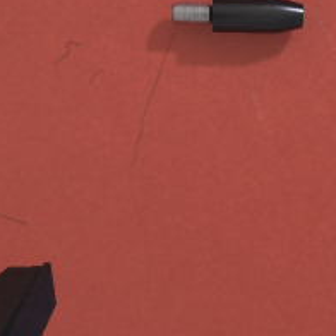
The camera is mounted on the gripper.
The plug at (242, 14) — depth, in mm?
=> about 186 millimetres
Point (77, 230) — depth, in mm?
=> about 209 millimetres
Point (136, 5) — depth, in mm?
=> about 197 millimetres
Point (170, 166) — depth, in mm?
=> about 204 millimetres
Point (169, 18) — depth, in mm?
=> about 197 millimetres
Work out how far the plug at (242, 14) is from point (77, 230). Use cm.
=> about 7.6 centimetres
